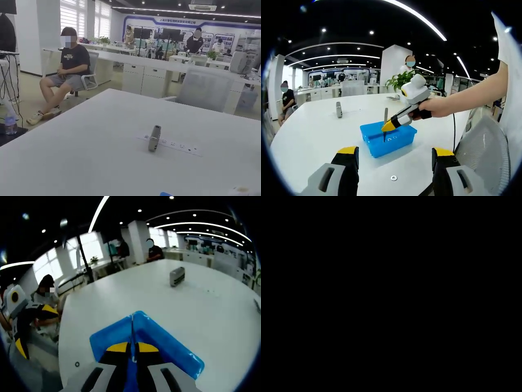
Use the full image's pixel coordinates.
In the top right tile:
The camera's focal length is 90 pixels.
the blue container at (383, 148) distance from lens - 21.7 centimeters.
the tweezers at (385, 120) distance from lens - 26.8 centimeters.
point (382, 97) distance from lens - 103.3 centimeters.
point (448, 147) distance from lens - 26.0 centimeters.
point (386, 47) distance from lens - 322.1 centimeters.
